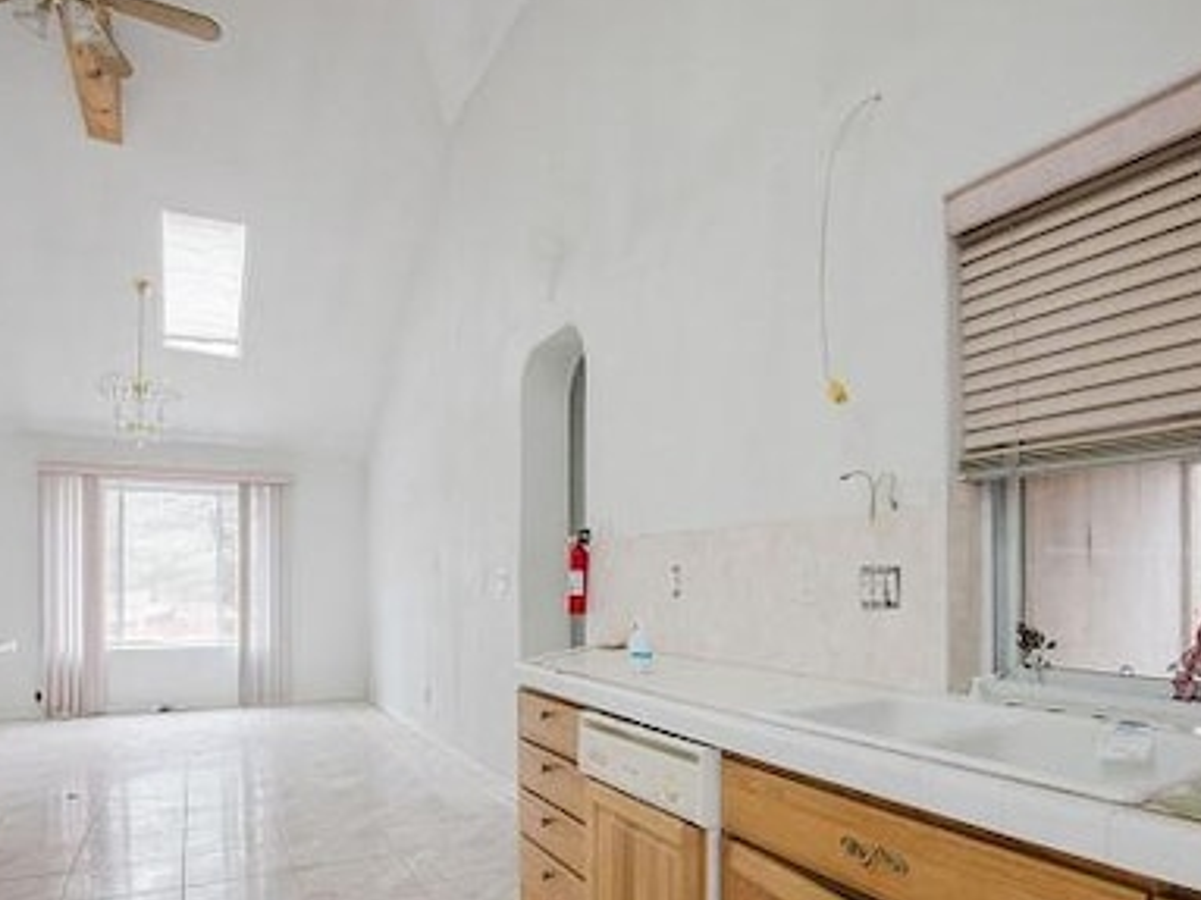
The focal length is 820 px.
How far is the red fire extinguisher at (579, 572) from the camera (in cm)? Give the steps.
Edges: (580, 529), (576, 617)
True span ≈ 37.8 cm
Span in pixels = √((580 − 576)² + (617 − 529)²) = 88 px
Distance = focal length × true span ÷ span in pixels = 820 × 37.8 ÷ 88 = 352.2 cm
